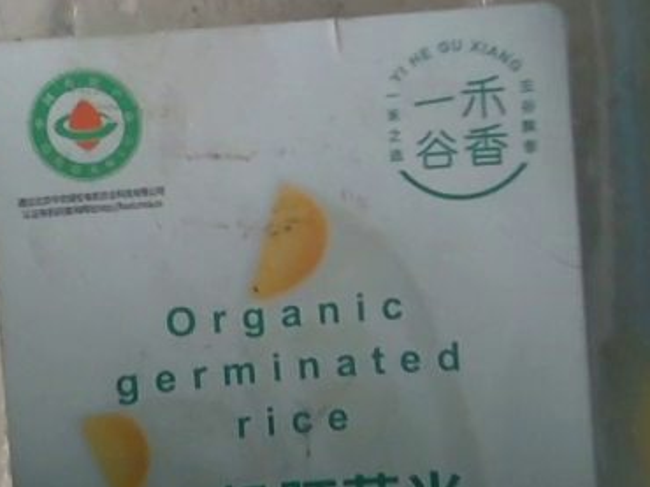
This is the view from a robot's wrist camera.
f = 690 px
Taken left-right from the claw, the white label at [271, 243] is located 0.003 meters to the left.
In the gripper frame, the vertical correction needed to align with the white label at [271, 243] is 0.031 meters up.
